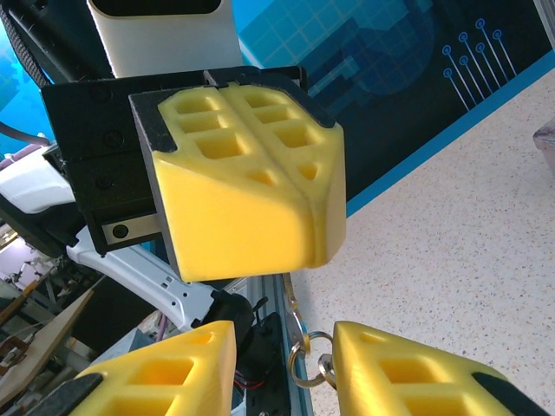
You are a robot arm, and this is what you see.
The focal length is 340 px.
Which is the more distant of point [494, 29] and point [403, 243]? point [494, 29]
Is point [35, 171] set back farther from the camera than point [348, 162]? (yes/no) no
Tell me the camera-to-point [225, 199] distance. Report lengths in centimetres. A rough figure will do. about 7 cm
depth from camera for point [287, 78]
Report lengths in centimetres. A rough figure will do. about 11 cm
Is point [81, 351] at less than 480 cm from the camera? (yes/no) yes
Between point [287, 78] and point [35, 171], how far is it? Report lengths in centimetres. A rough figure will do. about 30 cm
